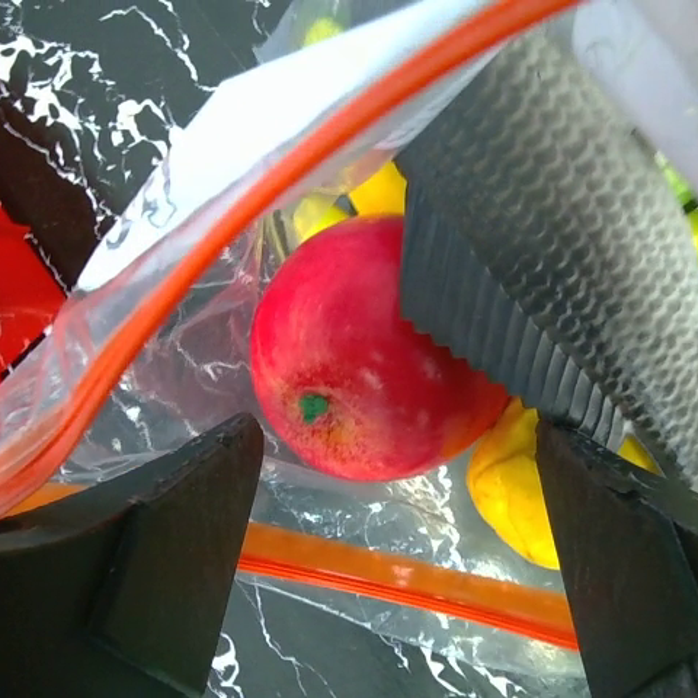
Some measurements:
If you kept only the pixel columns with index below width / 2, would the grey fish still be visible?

no

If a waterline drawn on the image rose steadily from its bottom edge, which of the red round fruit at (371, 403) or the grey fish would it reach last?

the grey fish

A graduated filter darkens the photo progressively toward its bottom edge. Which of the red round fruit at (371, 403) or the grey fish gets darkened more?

the red round fruit

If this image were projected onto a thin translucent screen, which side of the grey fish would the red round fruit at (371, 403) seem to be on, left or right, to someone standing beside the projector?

left

